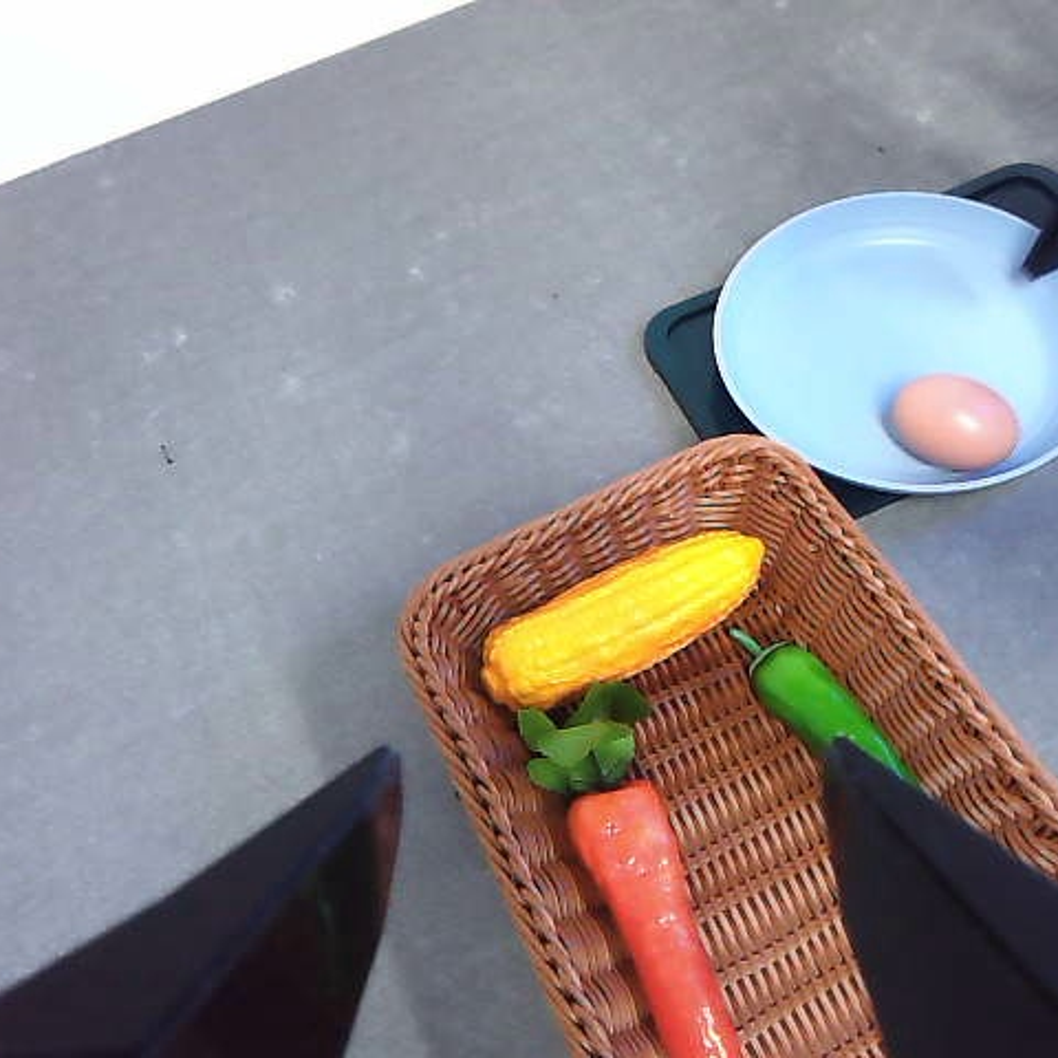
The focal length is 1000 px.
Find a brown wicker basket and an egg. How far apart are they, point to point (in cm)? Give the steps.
Brown wicker basket: at (439, 664), depth ≈ 42.5 cm
Egg: at (953, 422), depth ≈ 48.5 cm
Offset across the image ≈ 26.1 cm
Depth offset = 48.5 - 42.5 = 6.0 cm
Straight-line distance = √(offset across the image² + depth offset²) = √(26.1² + 6.0²) = 26.8 cm
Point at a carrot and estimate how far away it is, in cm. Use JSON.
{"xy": [655, 904], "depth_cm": 38.4}
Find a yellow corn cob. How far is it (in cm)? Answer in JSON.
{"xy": [622, 620], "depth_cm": 43.0}
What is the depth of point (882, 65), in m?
0.693
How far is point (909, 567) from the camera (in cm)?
49.8
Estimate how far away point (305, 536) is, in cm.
53.9
